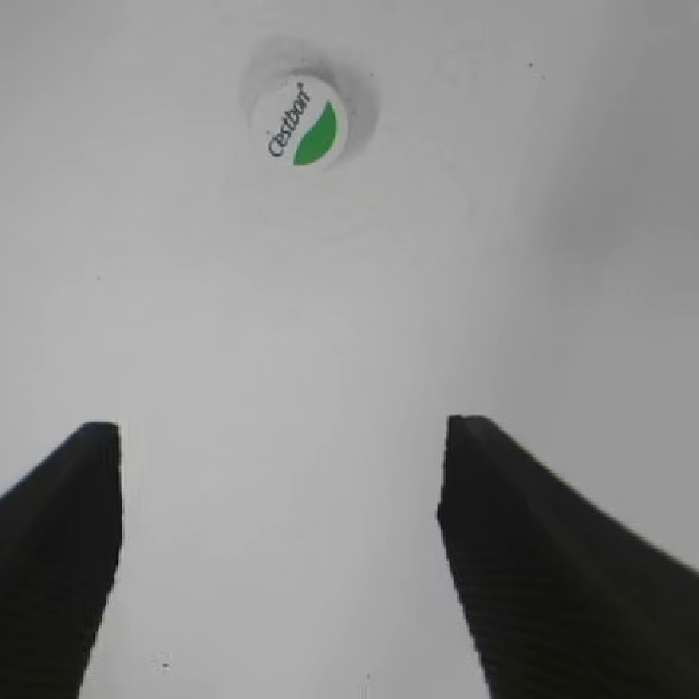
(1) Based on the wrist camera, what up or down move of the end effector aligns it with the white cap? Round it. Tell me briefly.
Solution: About 4 cm up.
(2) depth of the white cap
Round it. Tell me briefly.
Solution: It's 22 cm away.
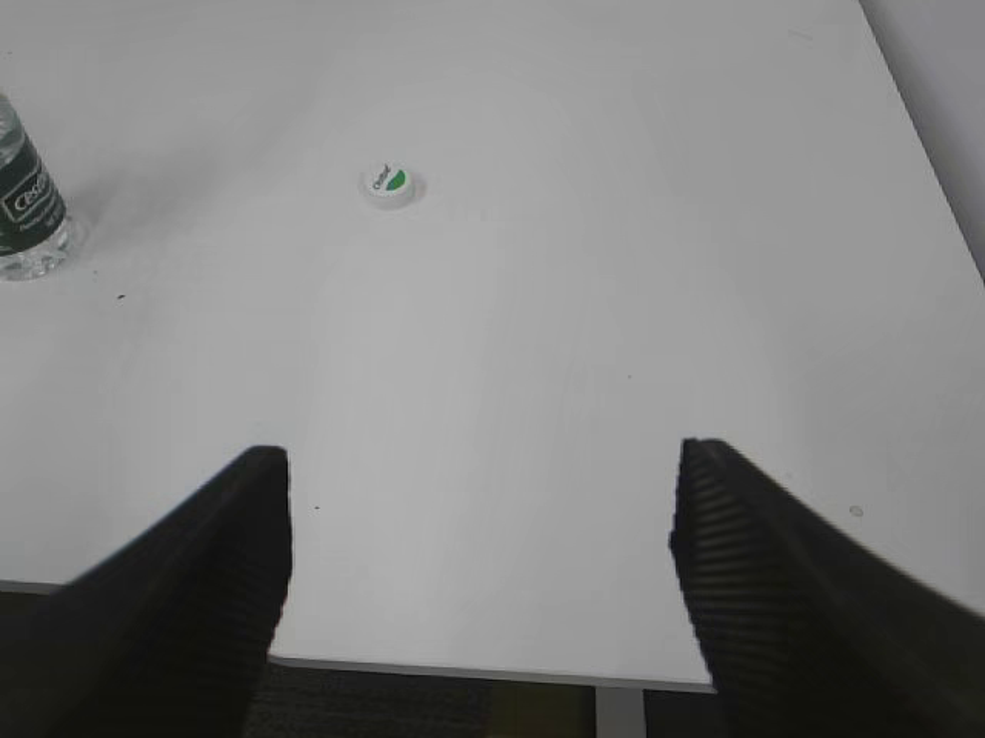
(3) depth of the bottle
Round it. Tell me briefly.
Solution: It's 41 cm away.
